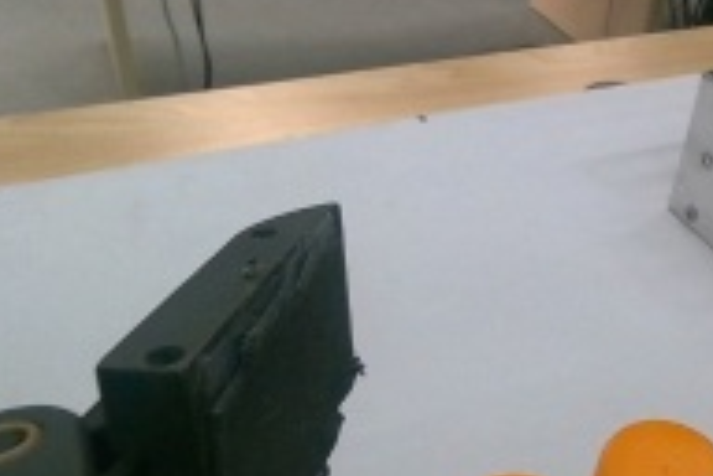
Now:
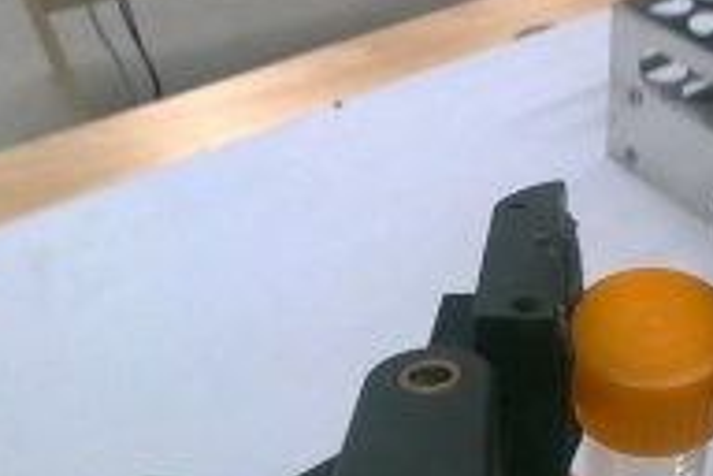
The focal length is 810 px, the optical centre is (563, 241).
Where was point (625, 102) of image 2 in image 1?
[697, 163]
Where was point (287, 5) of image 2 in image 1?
[342, 19]
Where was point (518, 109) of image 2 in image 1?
[588, 153]
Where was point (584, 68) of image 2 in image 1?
[655, 127]
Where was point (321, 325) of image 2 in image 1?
[391, 314]
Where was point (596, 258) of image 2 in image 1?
[649, 300]
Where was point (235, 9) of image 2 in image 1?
[292, 14]
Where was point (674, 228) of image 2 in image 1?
out of view
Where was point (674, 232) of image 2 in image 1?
out of view
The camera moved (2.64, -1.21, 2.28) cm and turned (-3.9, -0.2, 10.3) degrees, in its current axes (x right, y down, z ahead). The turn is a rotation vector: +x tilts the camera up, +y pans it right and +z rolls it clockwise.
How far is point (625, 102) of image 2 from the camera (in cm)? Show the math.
Match in image 1: (697, 163)
Lens distortion: small
Corrected for the turn = (697, 163) rotated by (3.9, 0.2, -10.3) degrees = (680, 84)
Shift in x = 680 − 625 = 55 px
Pixels from centre = 680 − 563 = 117 px
Depth = (focal length × move right − pixels from centre × move ahead) / shift = (810 × 2.64 − 117 × 2.28) / 55 = (2138.4 − 266.76) / 55 = 1871.64 / 55 = 34.0 cm
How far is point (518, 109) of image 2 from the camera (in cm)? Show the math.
Match in image 1: (588, 153)
Lens distortion: small
Corrected for the turn = (588, 153) rotated by (3.9, 0.2, -10.3) degrees = (570, 94)
Shift in x = 570 − 518 = 52 px
Pixels from centre = 570 − 563 = 7 px
Depth = (focal length × move right − pixels from centre × move ahead) / shift = (810 × 2.64 − 7 × 2.28) / 52 = (2138.4 − 15.96) / 52 = 2122.44 / 52 = 40.8 cm
